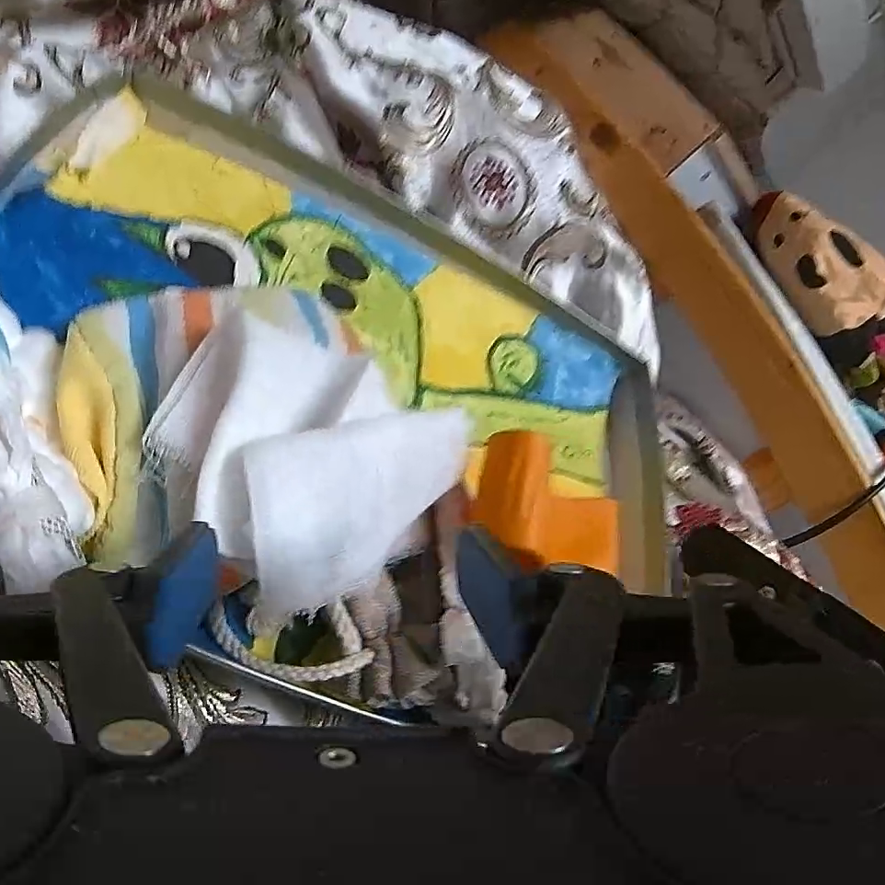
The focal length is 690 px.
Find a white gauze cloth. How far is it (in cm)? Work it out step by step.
Pixel: (281, 439)
Edges: (186, 364), (397, 548)
Apparent span = √((397 − 186)² + (548 − 364)²) = 280 px
Real span ≈ 9.2 cm
Depth = focal length × real span ÷ apparent span = 690 × 9.2 ÷ 280 = 22.7 cm
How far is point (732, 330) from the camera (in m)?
0.460
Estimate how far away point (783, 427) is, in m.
0.423
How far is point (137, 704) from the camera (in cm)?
6.5
